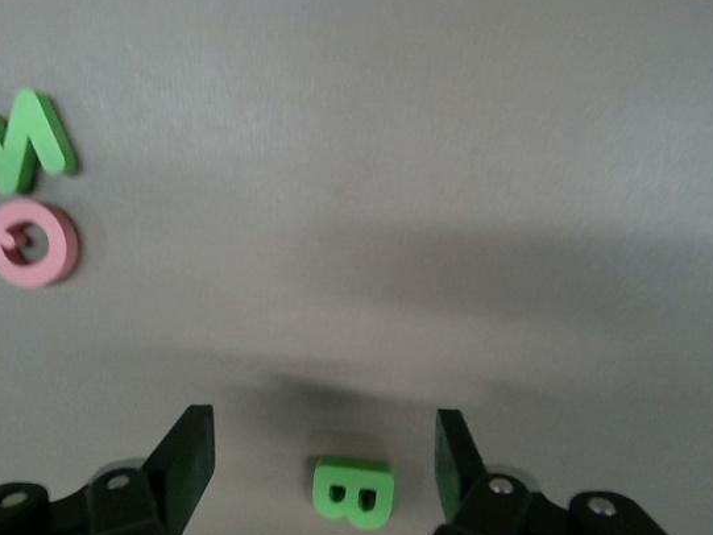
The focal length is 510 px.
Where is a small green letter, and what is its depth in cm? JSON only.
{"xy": [353, 489], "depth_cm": 19.6}
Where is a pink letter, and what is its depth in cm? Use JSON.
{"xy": [1, 228], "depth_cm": 19.0}
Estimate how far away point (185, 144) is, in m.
0.190
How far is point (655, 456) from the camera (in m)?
0.197
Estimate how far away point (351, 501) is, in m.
0.197
